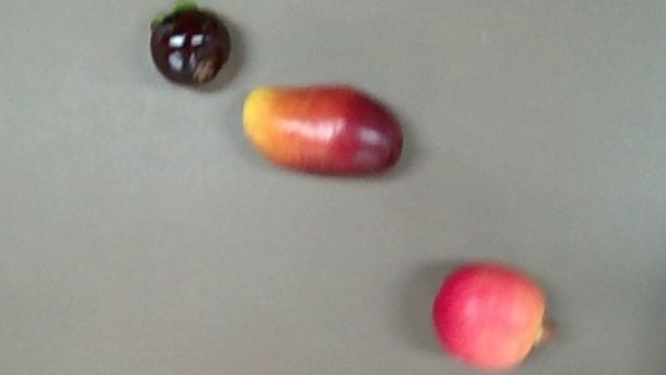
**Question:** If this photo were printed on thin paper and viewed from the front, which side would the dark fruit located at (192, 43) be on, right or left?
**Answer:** left

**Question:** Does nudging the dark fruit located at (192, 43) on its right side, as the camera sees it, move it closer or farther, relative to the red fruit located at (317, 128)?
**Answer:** farther

